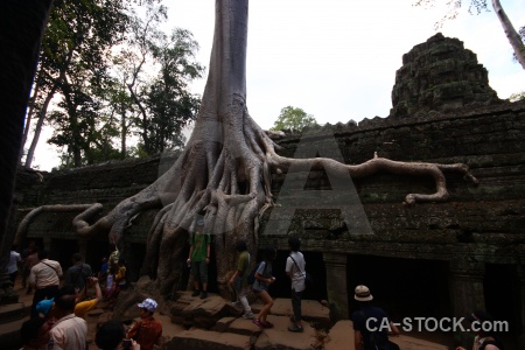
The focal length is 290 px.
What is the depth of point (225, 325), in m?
3.38
